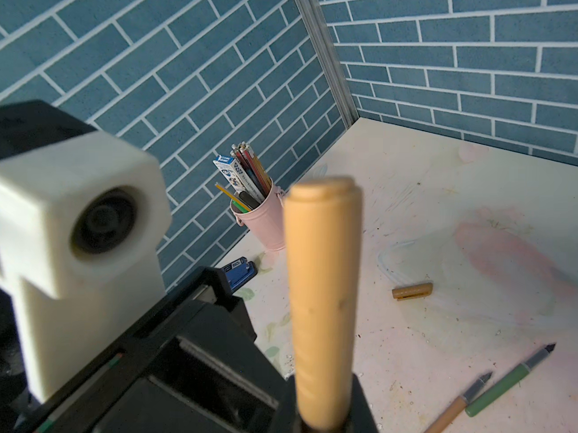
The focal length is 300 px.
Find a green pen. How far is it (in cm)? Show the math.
Location: (523, 369)
Edge pixels: (467, 413), (555, 344)
Span in pixels = sqrt((555 - 467)^2 + (413 - 344)^2) = 112 px
Physical span ≈ 12.5 cm
Depth = focal length * physical span / span in pixels = 300 * 12.5 / 112 = 33.5 cm
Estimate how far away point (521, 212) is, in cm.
45.1
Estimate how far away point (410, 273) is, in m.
0.463
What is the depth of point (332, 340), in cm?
6.2
